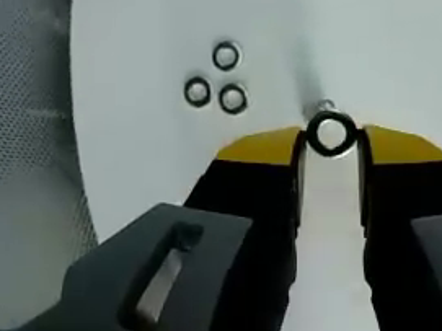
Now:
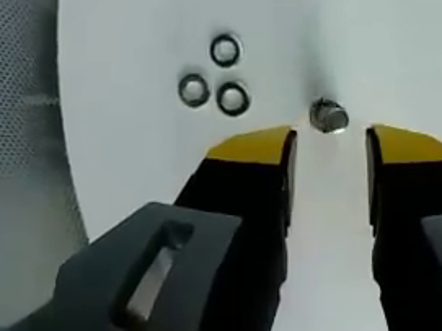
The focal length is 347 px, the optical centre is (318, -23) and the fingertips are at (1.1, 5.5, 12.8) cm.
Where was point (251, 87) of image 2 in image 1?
[250, 88]
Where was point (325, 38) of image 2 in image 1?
[317, 46]
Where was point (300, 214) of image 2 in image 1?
[308, 215]
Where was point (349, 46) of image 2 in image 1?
[339, 53]
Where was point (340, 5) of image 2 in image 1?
[329, 16]
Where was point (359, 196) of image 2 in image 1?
[351, 197]
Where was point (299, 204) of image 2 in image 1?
[307, 205]
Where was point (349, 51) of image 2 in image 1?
[339, 57]
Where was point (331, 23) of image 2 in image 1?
[322, 32]
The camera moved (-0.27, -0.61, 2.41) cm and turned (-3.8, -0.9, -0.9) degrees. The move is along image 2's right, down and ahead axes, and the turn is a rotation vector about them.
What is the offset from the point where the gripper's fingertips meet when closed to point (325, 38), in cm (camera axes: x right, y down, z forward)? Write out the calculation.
In image 1: (317, 46)
Lens distortion: small
Corrected for the turn = (317, 46) rotated by (3.8, 0.9, 0.9) degrees = (322, 22)
Shift in y = 22 − 38 = -16 px
Pixels from centre = 22 − (-23) = 45 px
Depth = (focal length × move down − pixels from centre × move ahead) ÷ shift = (347 × (-0.61) − 45 × 2.41) ÷ (-16) = (-211.67 − 108.45) ÷ (-16) = -320.12 ÷ (-16) = 20.0 cm
Right of the camera = (x − centre x) × depth ÷ focal length = (325 − 318) × 20.0 ÷ 347 = 0.4 cm
Down from the camera = (y − centre y) × depth ÷ focal length = (38 − (-23)) × 20.0 ÷ 347 = 3.5 cm
From the fingertips = (right, down, depth) − fingertips = (0.4, 3.5, 20.0) − (1.1, 5.5, 12.8) = (-0.7, -2.0, 7.2) cm
If I closed now, would that point be between the fingertips? no
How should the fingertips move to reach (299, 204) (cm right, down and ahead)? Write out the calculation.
In image 1: (307, 205)
Lens distortion: too large to triangulate
Estimated depth ≈ 15.7 cm
Right of the camera ≈ -1.1 cm
Down from the camera ≈ 12.2 cm
From the fingertips = (right, down, depth) − fingertips = (-1.1, 12.2, 15.7) − (1.1, 5.5, 12.8) = (-2.2, 6.7, 2.9) cm
If I closed now, would that point be between the fingertips? no
